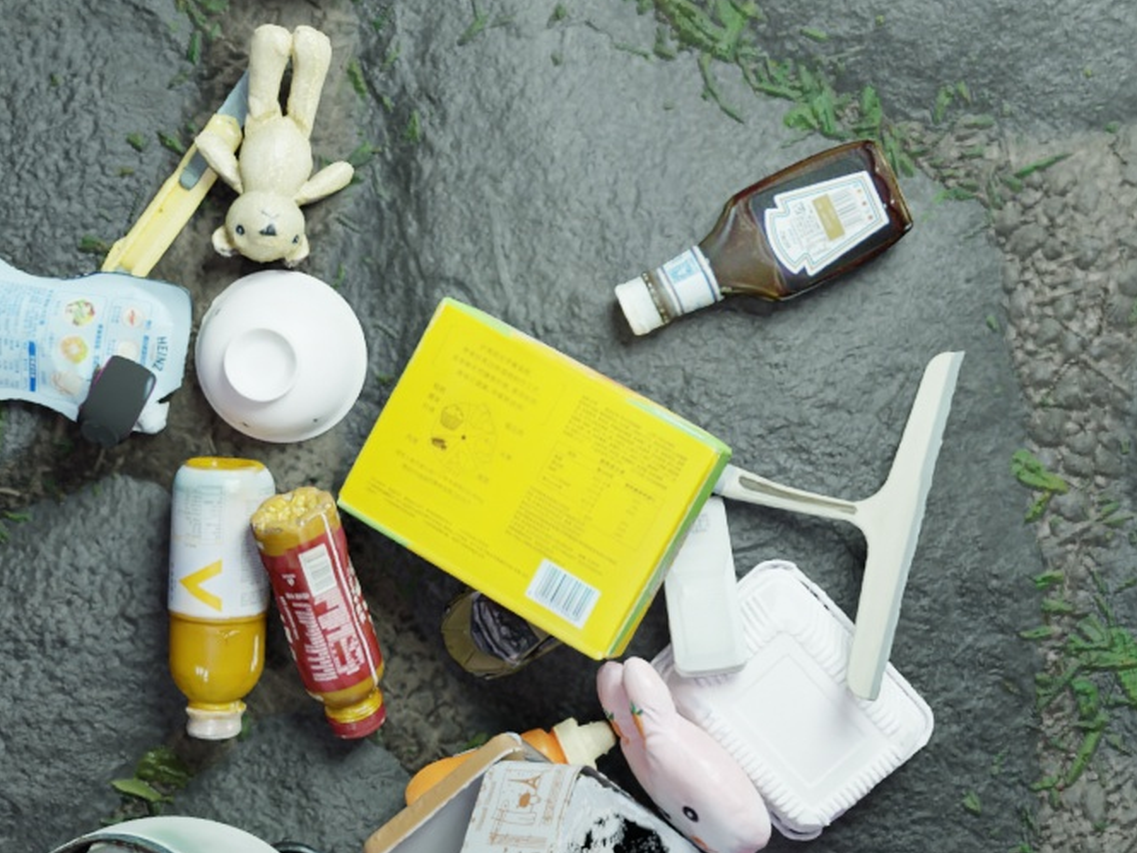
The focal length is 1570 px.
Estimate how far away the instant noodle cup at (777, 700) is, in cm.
107.2
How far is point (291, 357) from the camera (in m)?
1.014
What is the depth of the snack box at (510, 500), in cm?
102.0
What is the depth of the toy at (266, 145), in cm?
102.5
